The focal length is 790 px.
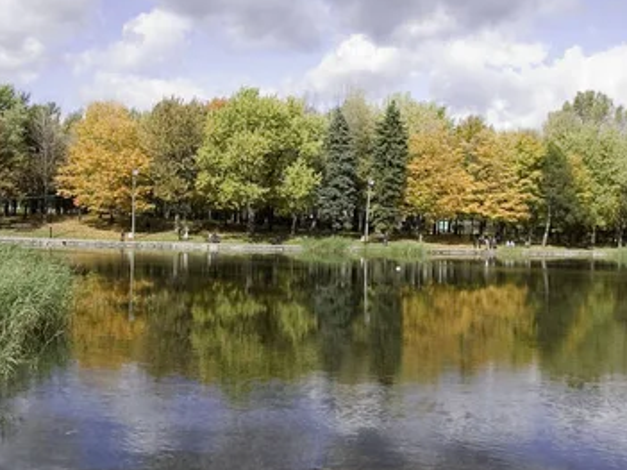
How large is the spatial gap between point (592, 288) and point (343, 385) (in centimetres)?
2437

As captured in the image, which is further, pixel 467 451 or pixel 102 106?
pixel 102 106

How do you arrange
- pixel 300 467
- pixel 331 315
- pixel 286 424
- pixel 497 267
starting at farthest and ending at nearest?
pixel 497 267 → pixel 331 315 → pixel 286 424 → pixel 300 467

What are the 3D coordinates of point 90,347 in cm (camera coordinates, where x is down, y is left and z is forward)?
(262, 520, 1846)

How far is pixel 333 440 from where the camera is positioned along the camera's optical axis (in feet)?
38.6

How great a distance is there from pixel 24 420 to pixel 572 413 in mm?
9135

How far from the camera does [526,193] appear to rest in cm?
7136

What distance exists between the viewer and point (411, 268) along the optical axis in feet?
155

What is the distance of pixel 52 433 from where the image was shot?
11.9 metres

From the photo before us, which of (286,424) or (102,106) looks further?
(102,106)

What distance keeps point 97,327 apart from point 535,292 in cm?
2038

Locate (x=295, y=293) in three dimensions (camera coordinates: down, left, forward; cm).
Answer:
(230, 70, 3097)

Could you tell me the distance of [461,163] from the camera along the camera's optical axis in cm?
7269

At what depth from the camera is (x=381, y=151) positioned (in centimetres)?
6825

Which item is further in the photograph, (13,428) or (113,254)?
(113,254)

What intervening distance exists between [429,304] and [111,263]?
2094cm

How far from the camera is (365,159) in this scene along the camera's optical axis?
73067 mm

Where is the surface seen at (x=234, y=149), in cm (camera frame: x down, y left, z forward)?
(-705, 645, 6477)

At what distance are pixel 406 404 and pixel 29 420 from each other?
6275 millimetres

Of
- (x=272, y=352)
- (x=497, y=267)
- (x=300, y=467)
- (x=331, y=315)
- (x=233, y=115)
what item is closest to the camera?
(x=300, y=467)

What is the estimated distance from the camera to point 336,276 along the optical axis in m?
40.2

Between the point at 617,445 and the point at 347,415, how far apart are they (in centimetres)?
419

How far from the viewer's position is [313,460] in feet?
35.8
